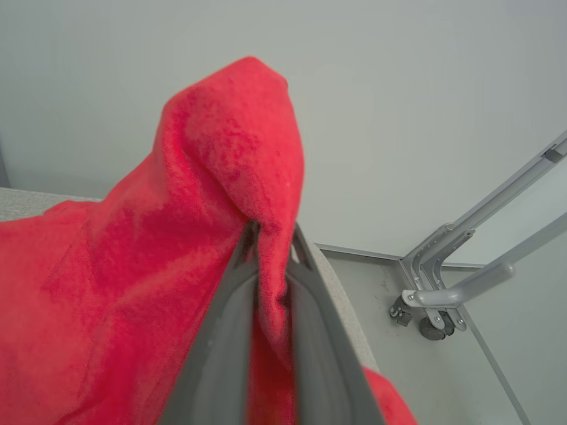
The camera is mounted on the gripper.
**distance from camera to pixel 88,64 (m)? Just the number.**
0.348

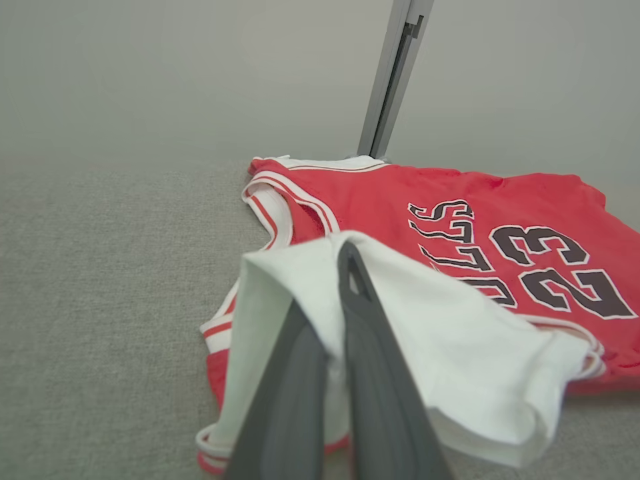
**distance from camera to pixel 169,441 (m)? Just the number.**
0.137

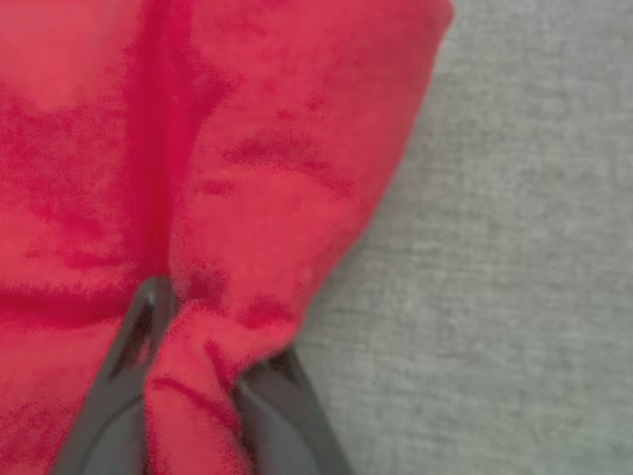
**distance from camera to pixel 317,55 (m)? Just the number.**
0.093

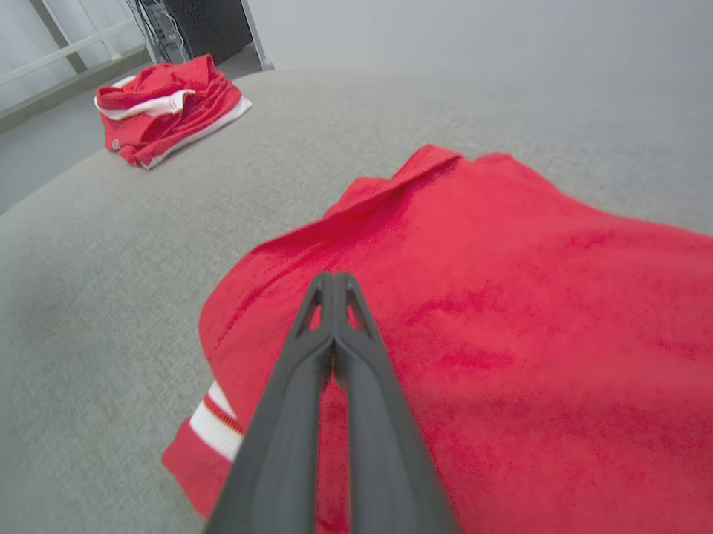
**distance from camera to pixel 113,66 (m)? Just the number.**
2.349

